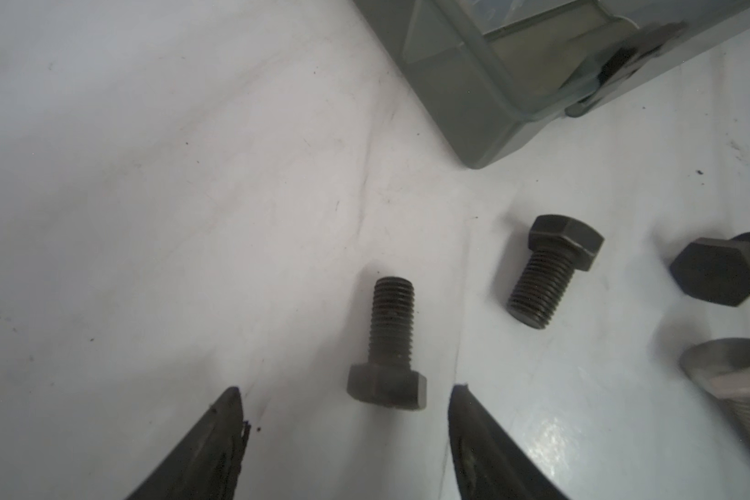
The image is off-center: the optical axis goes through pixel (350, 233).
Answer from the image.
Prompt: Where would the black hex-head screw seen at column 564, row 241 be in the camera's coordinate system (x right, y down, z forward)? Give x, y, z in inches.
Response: (3.1, 0.2, 4.5)

